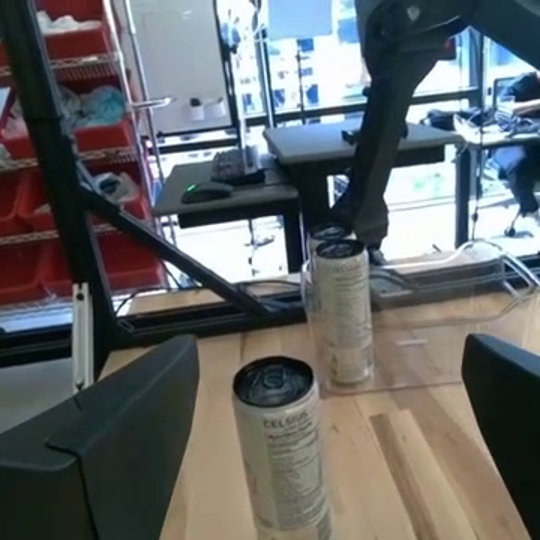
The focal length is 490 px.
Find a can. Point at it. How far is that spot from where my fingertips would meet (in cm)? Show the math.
Where the fingertips would meet: pixel (338, 353), depth: about 10.9 cm
Can: pixel (273, 384), depth: about 31.4 cm
Forward = object depth - fingertip depth = 31.4 - 10.9 = 20.5 cm
Right of the fingertips: about -2.2 cm
Down from the fingertips: about 5.5 cm
Straight-line distance = sqrt(forward^2 + right^2 + down^2) = sqrt(20.5^2 + (-2.2)^2 + 5.5^2) = 21.3 cm
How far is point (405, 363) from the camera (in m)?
0.542
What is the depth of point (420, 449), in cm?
45.7
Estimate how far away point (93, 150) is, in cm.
225.3
